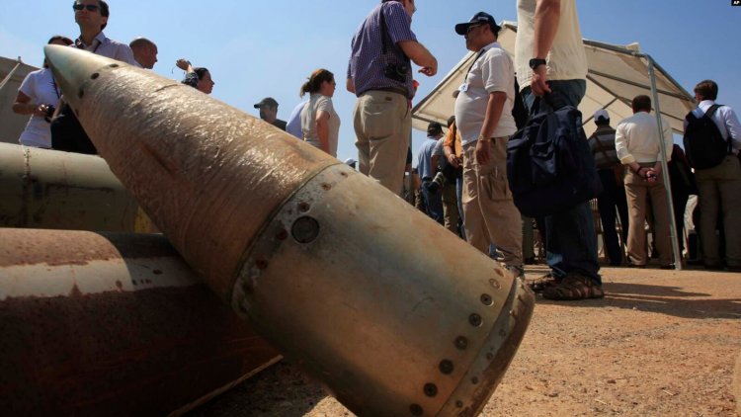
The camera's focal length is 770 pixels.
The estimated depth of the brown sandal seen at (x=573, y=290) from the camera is 4.031 m.
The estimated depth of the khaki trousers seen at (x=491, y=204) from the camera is 4.380 m.
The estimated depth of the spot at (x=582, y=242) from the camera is 4.027 m.
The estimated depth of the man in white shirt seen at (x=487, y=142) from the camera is 4.346 m.
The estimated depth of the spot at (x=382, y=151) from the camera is 4.384 m.
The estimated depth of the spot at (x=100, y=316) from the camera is 2.296 m.
